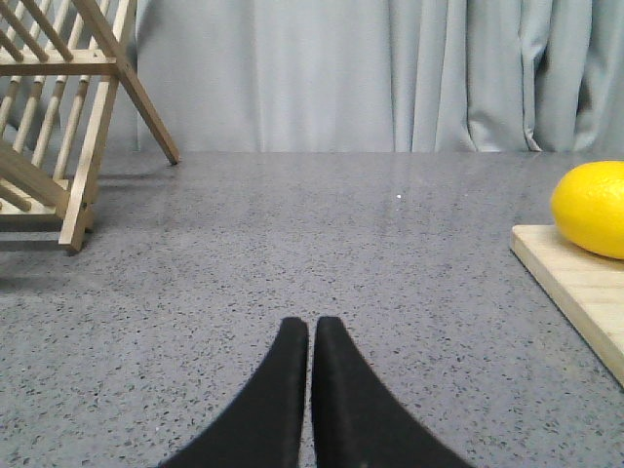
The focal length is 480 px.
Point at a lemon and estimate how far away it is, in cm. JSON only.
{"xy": [594, 207], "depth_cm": 31.3}
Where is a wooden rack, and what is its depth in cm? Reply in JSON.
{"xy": [95, 135], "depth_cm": 42.3}
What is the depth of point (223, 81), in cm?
67.1
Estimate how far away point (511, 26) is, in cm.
61.6
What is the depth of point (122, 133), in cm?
70.0
